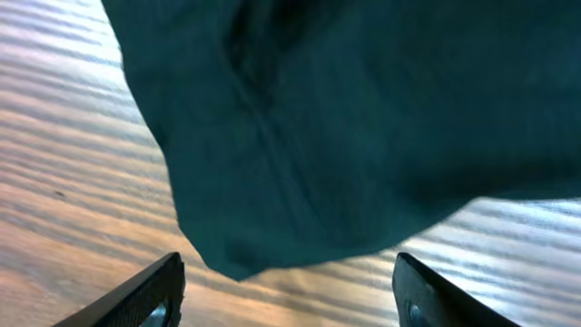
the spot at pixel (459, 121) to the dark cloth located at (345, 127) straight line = 4.8 centimetres.
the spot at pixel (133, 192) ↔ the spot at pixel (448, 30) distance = 15.7 centimetres.
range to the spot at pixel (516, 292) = 13.5 centimetres.
